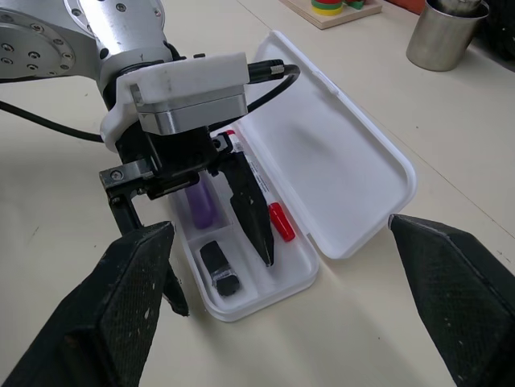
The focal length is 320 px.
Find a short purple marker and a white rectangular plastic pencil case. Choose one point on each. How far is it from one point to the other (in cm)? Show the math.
Short purple marker: at (200, 204), depth ≈ 25.2 cm
White rectangular plastic pencil case: at (354, 174), depth ≈ 22.4 cm
Difference across the image ≈ 11.5 cm
Depth difference = 25.2 − 22.4 = 2.8 cm
Straight-line distance = √(difference across the image² + depth difference²) = √(11.5² + 2.8²) = 11.8 cm
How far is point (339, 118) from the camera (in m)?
0.229
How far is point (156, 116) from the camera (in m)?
0.127
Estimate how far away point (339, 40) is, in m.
0.474
